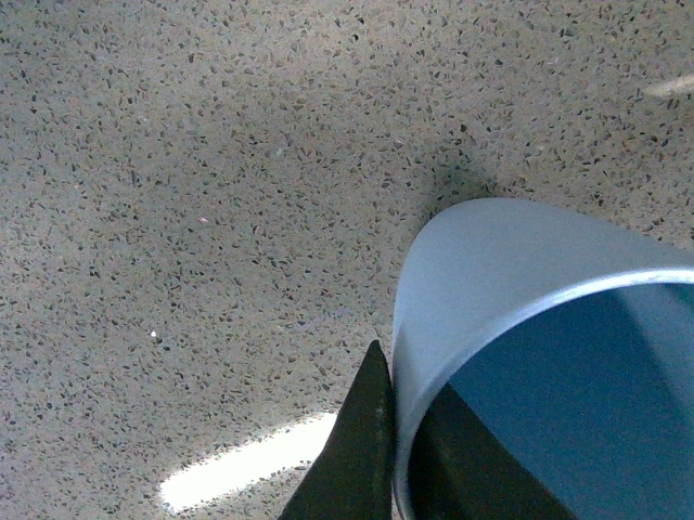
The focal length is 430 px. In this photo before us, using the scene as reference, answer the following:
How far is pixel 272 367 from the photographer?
0.190m

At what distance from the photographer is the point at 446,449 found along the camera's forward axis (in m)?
0.065

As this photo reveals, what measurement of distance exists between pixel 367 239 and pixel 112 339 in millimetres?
122

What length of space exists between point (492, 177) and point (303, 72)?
0.277 feet

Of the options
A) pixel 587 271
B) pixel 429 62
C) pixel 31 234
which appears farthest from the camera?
pixel 31 234

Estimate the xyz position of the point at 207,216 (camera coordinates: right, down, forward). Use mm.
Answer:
(-58, -21, 179)

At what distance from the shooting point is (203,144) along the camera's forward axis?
17.4 centimetres

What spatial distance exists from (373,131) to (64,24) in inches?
5.06

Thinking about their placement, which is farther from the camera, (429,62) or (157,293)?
(157,293)

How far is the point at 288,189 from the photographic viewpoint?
175mm

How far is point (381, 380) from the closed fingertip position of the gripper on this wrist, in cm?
2.1

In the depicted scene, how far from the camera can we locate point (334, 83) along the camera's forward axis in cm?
16.7

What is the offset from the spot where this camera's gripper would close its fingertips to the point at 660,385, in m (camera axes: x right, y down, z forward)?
(0.073, 0.010, 0.010)

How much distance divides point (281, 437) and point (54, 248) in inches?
5.11

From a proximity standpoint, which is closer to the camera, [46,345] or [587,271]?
[587,271]

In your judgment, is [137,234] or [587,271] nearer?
[587,271]

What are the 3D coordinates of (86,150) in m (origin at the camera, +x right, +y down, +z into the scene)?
(-0.107, -0.048, 0.177)

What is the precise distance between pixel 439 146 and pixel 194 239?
10.7cm

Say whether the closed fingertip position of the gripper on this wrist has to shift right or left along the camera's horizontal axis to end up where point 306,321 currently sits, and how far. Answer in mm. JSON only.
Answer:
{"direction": "left", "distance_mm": 26}

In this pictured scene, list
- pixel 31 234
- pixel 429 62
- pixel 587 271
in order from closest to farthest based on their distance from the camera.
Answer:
pixel 587 271, pixel 429 62, pixel 31 234

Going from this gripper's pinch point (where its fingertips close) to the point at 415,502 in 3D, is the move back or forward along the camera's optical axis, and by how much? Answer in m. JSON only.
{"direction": "back", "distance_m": 0.026}

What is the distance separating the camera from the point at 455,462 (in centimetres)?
6.3

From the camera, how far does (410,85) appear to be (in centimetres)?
16.5

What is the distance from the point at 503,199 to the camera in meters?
0.161

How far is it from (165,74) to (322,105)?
2.51 inches

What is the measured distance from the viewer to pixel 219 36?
0.166 metres

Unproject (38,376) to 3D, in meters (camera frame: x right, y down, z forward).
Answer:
(-0.142, 0.051, 0.198)
